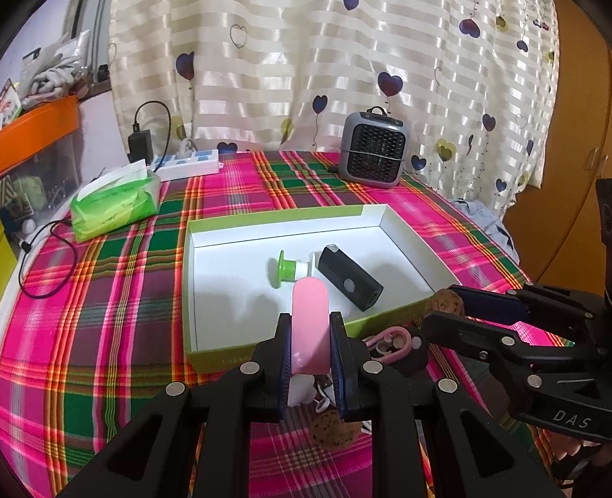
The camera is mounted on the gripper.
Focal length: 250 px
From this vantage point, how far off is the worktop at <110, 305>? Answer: 0.178 m
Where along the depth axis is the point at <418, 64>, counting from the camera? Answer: 0.421 m
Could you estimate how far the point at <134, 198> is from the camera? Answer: 0.264 m
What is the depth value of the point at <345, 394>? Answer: 0.069 m
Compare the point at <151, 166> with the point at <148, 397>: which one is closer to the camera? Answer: the point at <148, 397>
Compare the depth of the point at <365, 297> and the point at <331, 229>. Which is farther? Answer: the point at <331, 229>
